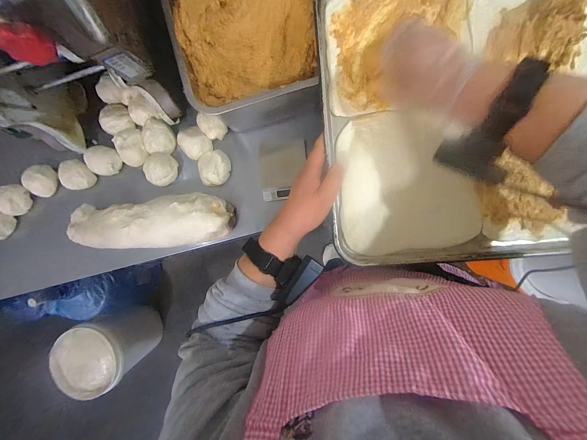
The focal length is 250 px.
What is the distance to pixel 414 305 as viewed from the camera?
23.3 centimetres

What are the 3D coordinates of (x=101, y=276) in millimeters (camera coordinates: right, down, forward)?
(-791, 233, 1017)

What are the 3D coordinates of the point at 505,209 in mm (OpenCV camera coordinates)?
(287, -14, 333)

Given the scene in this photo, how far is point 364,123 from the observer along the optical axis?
343 millimetres

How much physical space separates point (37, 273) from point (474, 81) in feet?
3.67

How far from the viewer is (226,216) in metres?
0.51

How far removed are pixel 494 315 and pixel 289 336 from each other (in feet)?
0.62

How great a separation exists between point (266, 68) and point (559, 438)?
0.53 meters

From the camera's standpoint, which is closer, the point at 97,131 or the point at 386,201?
the point at 386,201

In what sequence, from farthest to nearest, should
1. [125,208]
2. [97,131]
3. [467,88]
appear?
[97,131], [125,208], [467,88]

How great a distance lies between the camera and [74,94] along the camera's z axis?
1.827 feet

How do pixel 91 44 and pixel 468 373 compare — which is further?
pixel 91 44

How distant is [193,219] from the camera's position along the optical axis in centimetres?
48.9

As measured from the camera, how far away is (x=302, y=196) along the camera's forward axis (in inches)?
12.53

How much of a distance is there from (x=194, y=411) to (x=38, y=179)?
648 mm

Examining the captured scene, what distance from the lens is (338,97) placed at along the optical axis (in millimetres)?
351

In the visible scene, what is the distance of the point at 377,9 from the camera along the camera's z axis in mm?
347

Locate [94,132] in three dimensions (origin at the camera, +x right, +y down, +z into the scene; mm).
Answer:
(-475, -210, 588)

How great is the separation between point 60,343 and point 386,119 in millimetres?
1352

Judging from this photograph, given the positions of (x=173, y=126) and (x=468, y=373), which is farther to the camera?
(x=173, y=126)

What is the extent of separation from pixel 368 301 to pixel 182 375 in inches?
9.05

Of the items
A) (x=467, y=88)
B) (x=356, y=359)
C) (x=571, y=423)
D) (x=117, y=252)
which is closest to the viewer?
(x=571, y=423)

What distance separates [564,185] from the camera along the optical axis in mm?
215
